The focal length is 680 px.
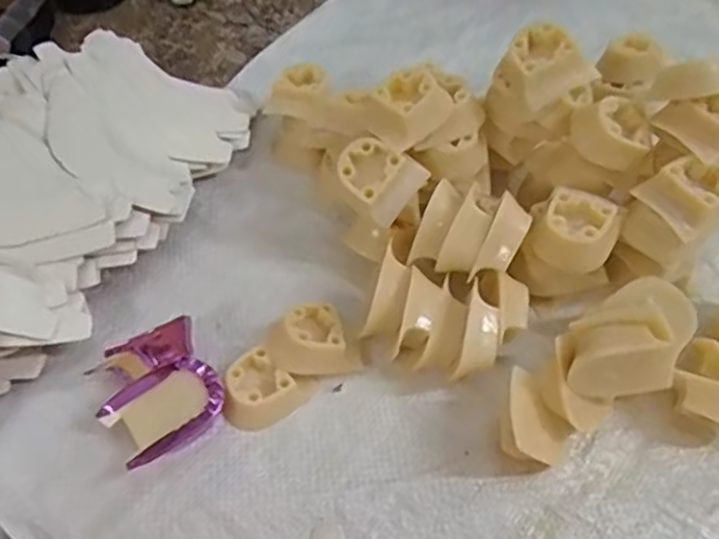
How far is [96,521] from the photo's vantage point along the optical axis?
1.023 ft

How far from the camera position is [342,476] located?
0.32 metres

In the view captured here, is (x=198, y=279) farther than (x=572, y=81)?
Yes

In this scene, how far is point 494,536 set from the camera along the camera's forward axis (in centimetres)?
30.7

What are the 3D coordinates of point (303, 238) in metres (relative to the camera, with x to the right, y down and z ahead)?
(-0.034, -0.019, 0.406)

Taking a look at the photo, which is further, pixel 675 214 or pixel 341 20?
pixel 341 20

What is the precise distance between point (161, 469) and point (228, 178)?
7.36 inches

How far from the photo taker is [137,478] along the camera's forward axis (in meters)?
0.32

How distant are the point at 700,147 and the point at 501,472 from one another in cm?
18.5

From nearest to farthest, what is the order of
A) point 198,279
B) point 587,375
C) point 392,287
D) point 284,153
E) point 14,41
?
point 587,375 → point 392,287 → point 198,279 → point 284,153 → point 14,41

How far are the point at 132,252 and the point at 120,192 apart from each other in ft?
0.11

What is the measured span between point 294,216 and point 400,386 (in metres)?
0.13

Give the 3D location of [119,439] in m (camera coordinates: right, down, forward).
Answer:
(-0.117, 0.083, 0.331)

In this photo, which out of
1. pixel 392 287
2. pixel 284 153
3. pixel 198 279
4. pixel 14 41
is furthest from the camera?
pixel 14 41

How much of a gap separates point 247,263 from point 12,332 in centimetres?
12.8

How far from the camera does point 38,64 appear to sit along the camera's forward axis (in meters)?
0.42

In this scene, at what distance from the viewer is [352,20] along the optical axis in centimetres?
52.2

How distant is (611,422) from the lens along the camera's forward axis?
33.6cm

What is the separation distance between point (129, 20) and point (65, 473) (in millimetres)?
366

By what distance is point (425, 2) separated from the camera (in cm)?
53.9

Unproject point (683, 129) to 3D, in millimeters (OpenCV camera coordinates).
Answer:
(162, -70, 339)

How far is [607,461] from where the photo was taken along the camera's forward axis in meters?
0.32
